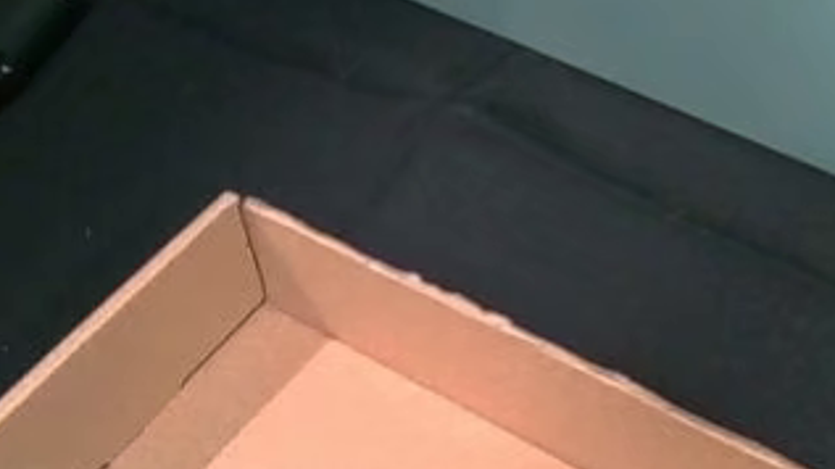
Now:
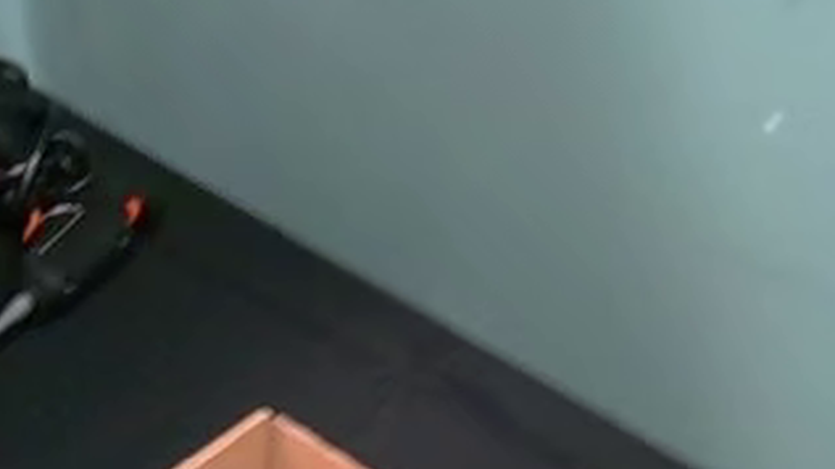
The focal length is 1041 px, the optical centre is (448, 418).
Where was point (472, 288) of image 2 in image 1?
out of view
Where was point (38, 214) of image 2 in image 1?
out of view
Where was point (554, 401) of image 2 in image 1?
[639, 115]
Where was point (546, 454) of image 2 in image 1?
[631, 189]
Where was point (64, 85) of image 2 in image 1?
out of view
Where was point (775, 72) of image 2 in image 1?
out of view
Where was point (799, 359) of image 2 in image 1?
out of view
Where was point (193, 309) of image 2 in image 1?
[166, 67]
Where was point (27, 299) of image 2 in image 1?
out of view
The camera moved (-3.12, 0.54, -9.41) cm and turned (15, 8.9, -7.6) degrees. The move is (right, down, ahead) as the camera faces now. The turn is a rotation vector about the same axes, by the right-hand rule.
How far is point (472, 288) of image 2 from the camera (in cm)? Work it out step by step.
Same point in image 1: out of view, so can't triangulate
Depth by eye ≈ 83.4 cm
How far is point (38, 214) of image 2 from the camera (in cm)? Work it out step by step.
Same point in image 1: out of view, so can't triangulate
Depth by eye ≈ 45.1 cm
